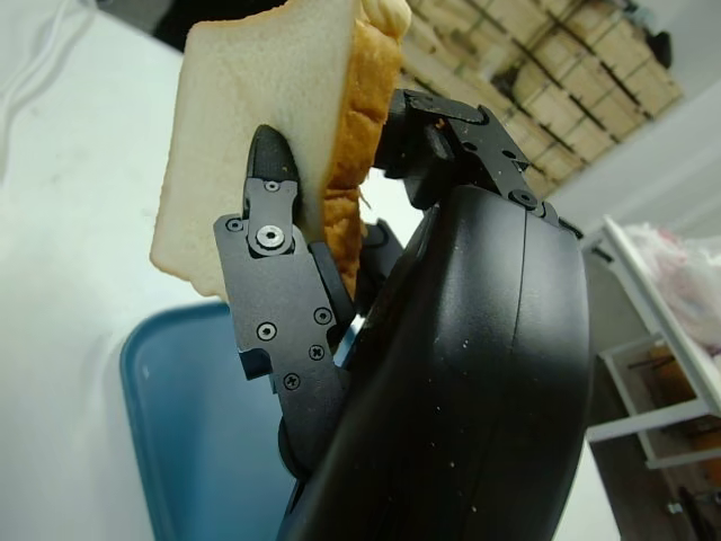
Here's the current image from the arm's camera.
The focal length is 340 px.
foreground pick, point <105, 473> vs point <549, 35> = point <105, 473>
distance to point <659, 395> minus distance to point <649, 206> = -0.91 m
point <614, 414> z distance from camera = 1.87 m
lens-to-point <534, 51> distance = 2.64 m
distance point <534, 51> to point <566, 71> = 0.31 m
